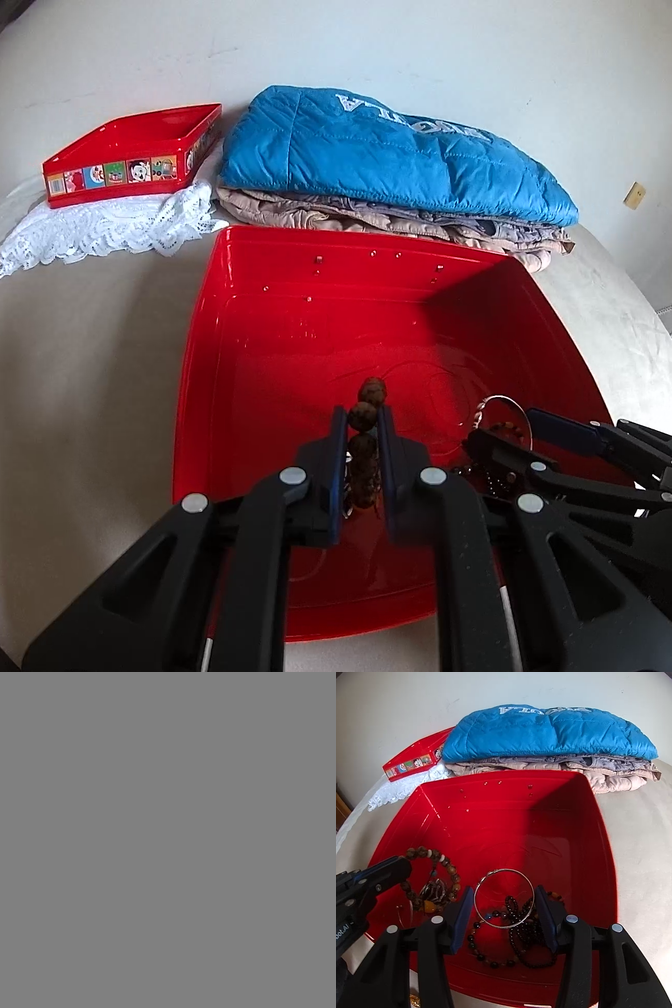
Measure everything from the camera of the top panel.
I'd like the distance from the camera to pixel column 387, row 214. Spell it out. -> Thirty-four centimetres
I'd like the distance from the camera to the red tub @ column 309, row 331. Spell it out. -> Twenty-four centimetres
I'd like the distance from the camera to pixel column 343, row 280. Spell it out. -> Twenty-five centimetres
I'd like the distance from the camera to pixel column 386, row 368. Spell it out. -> Twenty-three centimetres
